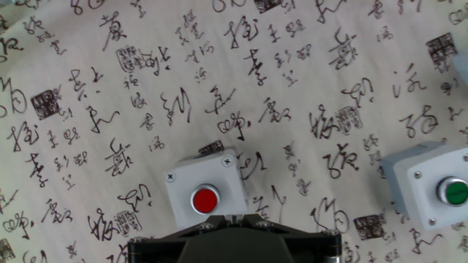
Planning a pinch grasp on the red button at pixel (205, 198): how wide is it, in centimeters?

2.4 cm or so.

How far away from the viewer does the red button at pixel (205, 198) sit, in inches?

Approximately 12.4 in.

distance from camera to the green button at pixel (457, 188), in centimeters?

32.4 cm or so.

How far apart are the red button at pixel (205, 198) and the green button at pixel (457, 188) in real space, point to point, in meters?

Roughly 0.246 m in a straight line.

